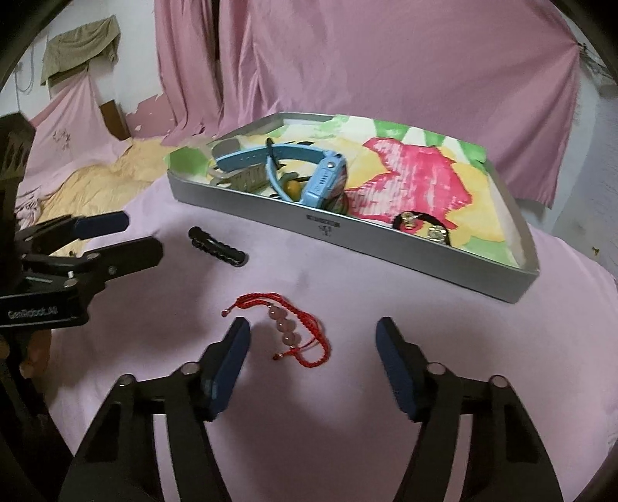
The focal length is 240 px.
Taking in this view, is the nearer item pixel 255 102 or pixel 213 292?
pixel 213 292

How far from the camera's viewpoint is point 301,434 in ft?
0.303

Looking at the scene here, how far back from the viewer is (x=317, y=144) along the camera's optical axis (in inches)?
11.95

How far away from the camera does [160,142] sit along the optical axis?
134.4cm

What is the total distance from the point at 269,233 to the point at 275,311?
69 millimetres

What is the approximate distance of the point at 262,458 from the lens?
3.26 inches

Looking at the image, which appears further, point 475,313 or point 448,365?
point 475,313

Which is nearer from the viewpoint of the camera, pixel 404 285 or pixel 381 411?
pixel 381 411

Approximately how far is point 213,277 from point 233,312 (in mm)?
34

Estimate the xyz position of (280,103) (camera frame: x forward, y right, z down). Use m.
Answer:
(0.774, -0.118, -0.610)

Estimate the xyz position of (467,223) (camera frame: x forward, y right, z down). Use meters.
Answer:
(0.190, 0.150, -0.035)

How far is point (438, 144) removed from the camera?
27.4 cm

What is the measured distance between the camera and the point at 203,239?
0.561ft

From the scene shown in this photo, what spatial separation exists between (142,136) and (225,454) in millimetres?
2470

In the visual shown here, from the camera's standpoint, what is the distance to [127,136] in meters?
1.585

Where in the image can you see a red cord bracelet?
[288, 328]

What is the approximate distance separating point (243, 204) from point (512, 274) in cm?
20.1

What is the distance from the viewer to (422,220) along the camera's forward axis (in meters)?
0.190
